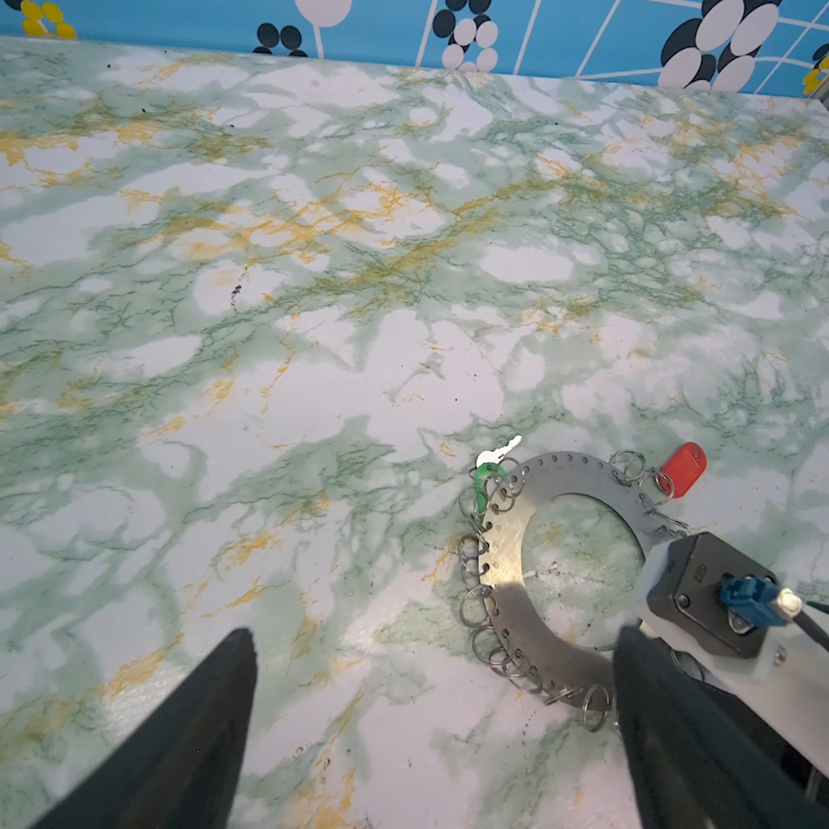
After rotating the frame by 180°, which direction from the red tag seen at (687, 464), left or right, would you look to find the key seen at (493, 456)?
right

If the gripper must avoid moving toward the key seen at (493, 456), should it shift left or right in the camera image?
left

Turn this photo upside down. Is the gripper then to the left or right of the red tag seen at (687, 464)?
right

